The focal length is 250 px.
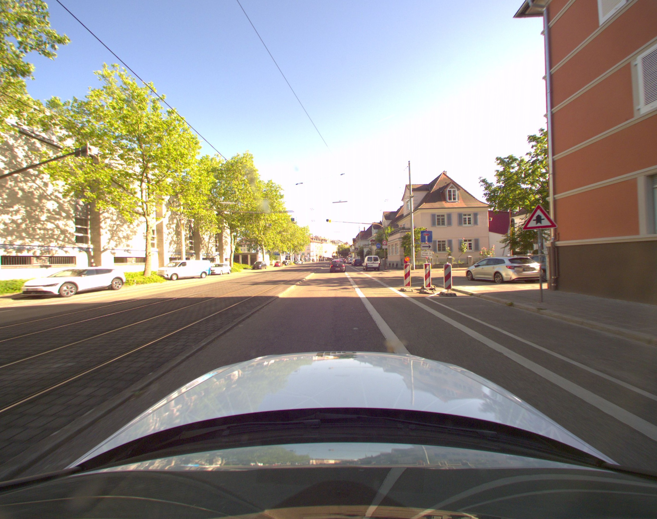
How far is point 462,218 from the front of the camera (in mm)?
29238

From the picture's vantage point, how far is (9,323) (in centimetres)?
619

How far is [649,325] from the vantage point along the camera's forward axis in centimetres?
486

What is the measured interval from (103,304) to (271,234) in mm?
47314

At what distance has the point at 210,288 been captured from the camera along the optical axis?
1306 cm

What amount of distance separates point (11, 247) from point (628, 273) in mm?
29869

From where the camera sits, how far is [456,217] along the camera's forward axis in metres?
29.3

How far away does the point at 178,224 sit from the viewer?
32182 mm

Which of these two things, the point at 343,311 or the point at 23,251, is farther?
the point at 23,251

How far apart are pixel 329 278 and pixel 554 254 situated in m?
13.0

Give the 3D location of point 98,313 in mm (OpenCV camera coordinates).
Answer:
(-6589, 1551, 6913)

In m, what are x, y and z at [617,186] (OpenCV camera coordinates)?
(8.17, -2.04, 7.06)

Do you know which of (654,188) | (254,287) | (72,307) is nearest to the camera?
(654,188)

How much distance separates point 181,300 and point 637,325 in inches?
487

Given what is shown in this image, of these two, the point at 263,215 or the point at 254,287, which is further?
the point at 263,215

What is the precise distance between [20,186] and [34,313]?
1469 centimetres

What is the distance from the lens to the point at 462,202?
97.2 feet

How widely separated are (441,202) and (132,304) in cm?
3035

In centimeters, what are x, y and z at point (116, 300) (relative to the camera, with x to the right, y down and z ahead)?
(-907, 177, 1027)

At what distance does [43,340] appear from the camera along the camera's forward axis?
15.1ft

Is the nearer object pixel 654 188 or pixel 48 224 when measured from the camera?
pixel 654 188

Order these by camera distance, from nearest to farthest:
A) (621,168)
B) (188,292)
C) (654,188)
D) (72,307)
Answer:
(654,188), (621,168), (72,307), (188,292)

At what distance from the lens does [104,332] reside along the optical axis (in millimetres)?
5124
